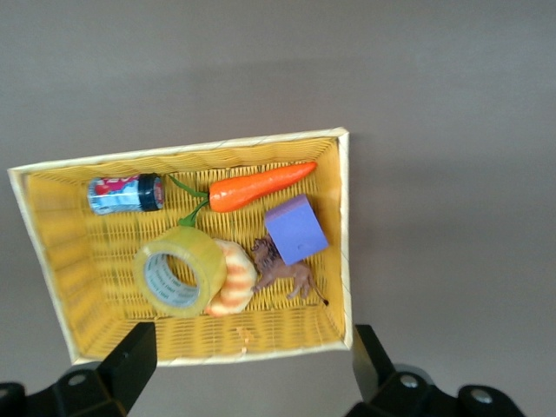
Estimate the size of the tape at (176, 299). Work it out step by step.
Real span ≈ 11.9 cm
Edge pixels: (149, 301), (211, 239)
Apparent span = √((211 - 149)² + (301 - 239)²) = 88 px
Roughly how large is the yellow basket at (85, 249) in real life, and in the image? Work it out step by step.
Real span ≈ 38.3 cm
Edge pixels: (43, 272), (346, 238)
Apparent span = √((346 - 43)² + (272 - 238)²) = 305 px
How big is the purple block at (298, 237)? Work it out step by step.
Real span ≈ 7.2 cm
Edge pixels: (283, 204), (307, 256)
Apparent span = √((307 - 283)² + (256 - 204)²) = 57 px
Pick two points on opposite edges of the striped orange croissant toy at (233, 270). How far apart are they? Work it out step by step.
Real span ≈ 10.0 cm
Edge pixels: (227, 313), (237, 244)
Apparent span = √((237 - 227)² + (313 - 244)²) = 70 px
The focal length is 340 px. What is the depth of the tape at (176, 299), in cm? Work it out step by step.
Depth = focal length × real span / apparent span = 340 × 11.9 / 88 = 46.0 cm
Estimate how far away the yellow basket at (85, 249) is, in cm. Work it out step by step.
Depth = focal length × real span / apparent span = 340 × 38.3 / 305 = 42.7 cm
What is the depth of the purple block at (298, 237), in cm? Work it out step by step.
Depth = focal length × real span / apparent span = 340 × 7.2 / 57 = 42.9 cm
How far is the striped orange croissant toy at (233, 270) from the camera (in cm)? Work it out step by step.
Depth = focal length × real span / apparent span = 340 × 10.0 / 70 = 48.6 cm
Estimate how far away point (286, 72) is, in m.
0.421
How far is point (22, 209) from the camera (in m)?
0.392
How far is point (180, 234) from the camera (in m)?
0.429
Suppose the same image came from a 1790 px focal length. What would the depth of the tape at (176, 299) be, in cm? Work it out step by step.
Depth = focal length × real span / apparent span = 1790 × 11.9 / 88 = 242.1 cm
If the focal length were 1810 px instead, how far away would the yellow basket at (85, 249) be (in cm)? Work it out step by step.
Depth = focal length × real span / apparent span = 1810 × 38.3 / 305 = 227.3 cm
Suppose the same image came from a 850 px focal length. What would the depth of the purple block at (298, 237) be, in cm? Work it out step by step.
Depth = focal length × real span / apparent span = 850 × 7.2 / 57 = 107.4 cm
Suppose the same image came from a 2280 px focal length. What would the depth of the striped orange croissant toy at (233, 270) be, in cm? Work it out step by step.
Depth = focal length × real span / apparent span = 2280 × 10.0 / 70 = 325.7 cm
